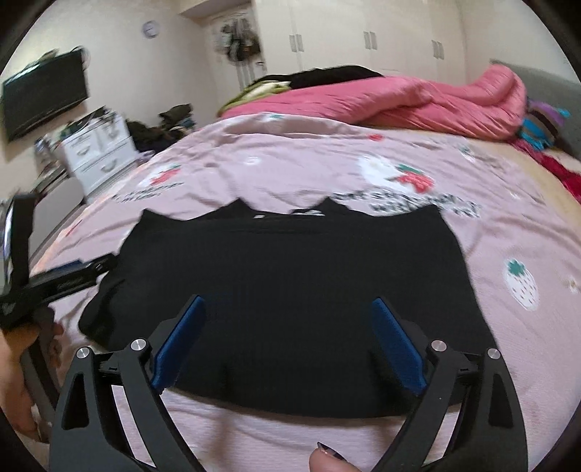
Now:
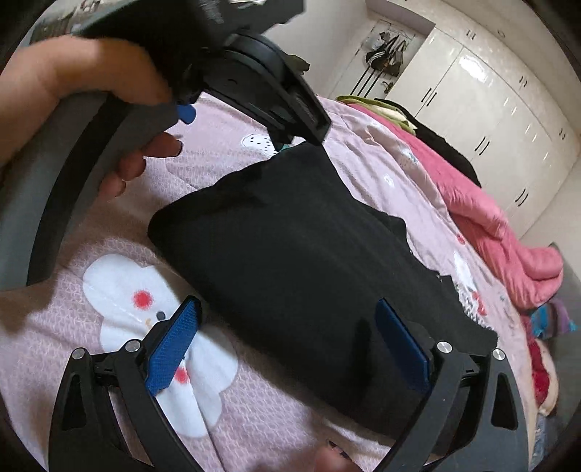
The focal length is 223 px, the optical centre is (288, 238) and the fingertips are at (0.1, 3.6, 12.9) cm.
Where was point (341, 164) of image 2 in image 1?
[191, 194]
